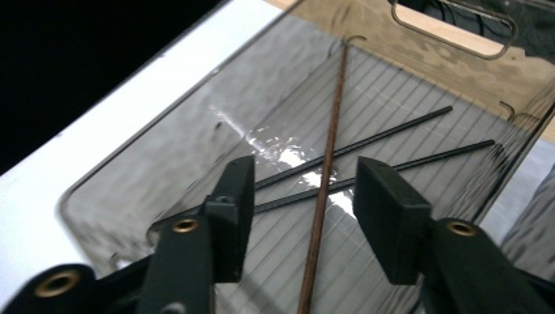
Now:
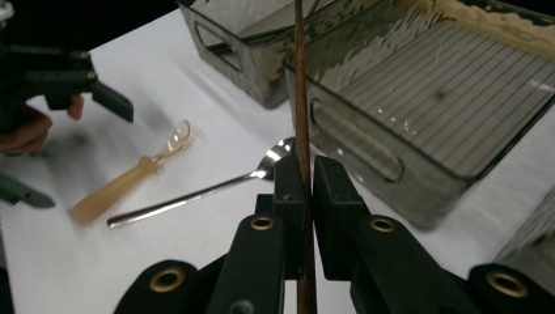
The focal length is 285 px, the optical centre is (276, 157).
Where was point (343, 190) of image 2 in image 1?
on the gripper
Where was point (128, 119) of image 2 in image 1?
out of view
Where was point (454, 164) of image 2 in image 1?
out of view
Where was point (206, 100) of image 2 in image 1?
out of view
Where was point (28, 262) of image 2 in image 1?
out of view
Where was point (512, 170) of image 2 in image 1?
out of view
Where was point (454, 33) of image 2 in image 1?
out of view
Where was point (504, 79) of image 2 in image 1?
out of view
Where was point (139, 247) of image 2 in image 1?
out of view
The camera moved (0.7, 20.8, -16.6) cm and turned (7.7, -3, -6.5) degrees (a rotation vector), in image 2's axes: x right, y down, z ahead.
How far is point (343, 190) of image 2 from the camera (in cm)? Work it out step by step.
Same point in image 1: it moves with the camera, so can't triangulate
Estimated depth ≈ 7.9 cm
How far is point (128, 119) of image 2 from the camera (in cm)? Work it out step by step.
Same point in image 1: out of view, so can't triangulate
Estimated depth ≈ 26.3 cm
